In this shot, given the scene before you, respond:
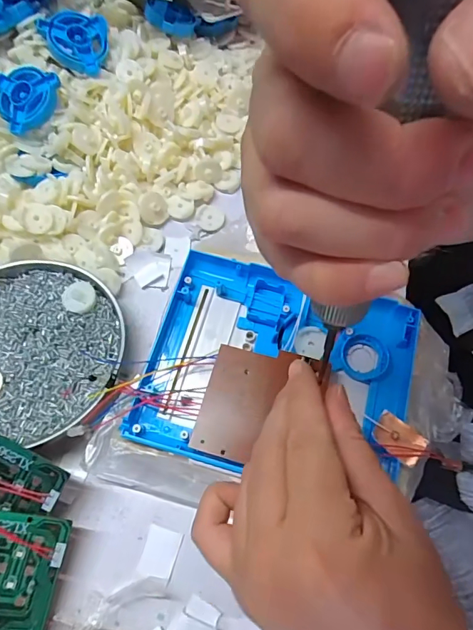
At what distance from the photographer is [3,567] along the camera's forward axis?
239 millimetres

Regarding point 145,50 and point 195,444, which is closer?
point 195,444

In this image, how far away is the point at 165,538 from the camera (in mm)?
270

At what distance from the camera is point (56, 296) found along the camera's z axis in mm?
315

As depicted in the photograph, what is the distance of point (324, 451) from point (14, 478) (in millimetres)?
188

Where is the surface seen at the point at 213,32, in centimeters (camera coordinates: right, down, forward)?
(-2.4, -29.1, 44.1)

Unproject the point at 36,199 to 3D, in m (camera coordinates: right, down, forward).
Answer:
(-0.156, -0.090, 0.335)

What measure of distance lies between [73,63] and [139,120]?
0.227ft

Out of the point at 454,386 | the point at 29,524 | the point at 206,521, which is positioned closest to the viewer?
the point at 206,521

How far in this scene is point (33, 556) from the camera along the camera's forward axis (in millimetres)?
244

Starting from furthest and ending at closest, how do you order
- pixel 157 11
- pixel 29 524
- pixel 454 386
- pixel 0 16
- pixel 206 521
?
1. pixel 157 11
2. pixel 0 16
3. pixel 454 386
4. pixel 29 524
5. pixel 206 521

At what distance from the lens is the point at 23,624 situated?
0.236 metres

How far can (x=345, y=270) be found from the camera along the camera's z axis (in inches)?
4.40

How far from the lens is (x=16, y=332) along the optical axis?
1.016 ft

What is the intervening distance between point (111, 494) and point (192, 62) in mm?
383

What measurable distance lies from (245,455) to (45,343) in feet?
0.544

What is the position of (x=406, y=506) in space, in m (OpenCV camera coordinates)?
(0.068, 0.077, 0.170)

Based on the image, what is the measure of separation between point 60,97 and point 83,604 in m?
0.374

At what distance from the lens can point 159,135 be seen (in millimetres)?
373

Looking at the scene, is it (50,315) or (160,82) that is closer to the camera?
(50,315)

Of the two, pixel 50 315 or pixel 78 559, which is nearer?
pixel 78 559

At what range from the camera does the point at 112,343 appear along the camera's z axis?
306mm

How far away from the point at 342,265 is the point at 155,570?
0.788ft
